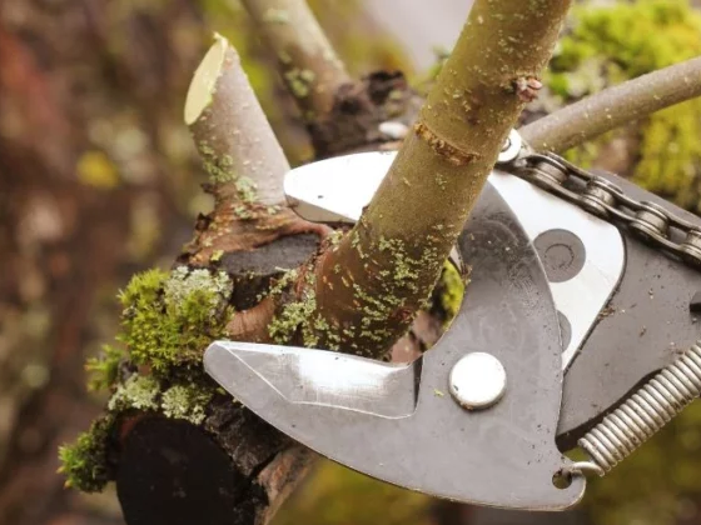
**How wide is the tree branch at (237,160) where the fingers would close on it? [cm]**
Approximately 1.9 centimeters.

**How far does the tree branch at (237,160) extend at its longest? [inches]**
Probably 2.0 inches.

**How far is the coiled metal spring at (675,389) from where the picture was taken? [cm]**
I'd estimate 34.9 centimeters.

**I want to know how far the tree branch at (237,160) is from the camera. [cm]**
39.2 centimeters, roughly.

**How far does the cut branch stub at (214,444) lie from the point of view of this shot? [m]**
0.366 meters from the camera.

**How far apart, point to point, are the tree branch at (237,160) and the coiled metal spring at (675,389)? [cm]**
Roughly 11.8 centimeters.

